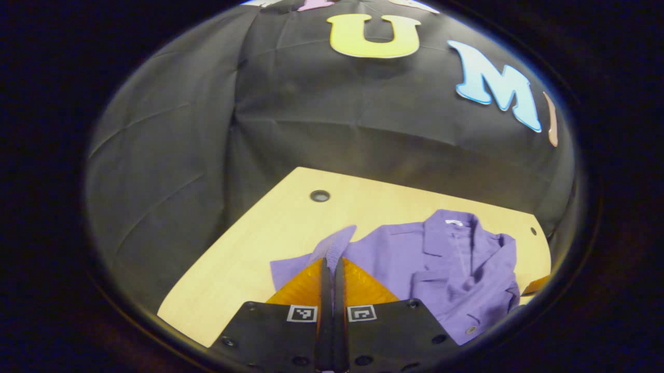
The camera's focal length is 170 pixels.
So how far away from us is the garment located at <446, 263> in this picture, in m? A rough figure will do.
About 0.24m from the camera.
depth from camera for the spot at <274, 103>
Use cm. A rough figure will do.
Depth: 58cm.
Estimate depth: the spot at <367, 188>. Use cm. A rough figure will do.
52cm, roughly.
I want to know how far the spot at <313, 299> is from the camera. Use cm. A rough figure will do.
Somewhere near 8cm.
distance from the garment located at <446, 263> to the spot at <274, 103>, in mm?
819mm or so.
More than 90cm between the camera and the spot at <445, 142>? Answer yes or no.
No
